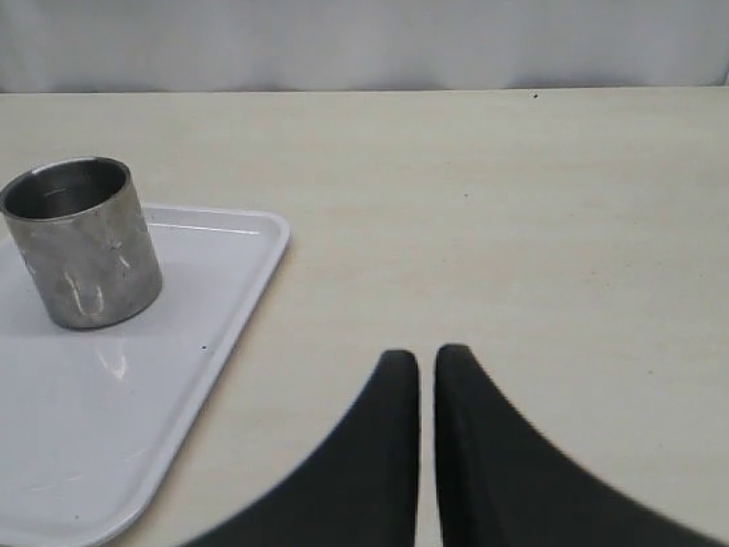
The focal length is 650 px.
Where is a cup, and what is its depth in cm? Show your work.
Location: (115, 285)
Opposite edges: (55, 163), (109, 324)
Span in the image = sqrt((109 - 55)^2 + (324 - 163)^2) = 170 px
Real span: about 10.5 cm
Distance = focal length * real span / span in the image = 650 * 10.5 / 170 = 40.1 cm
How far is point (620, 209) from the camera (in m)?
0.509
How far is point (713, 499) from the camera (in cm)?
30.6
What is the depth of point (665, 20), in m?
0.661
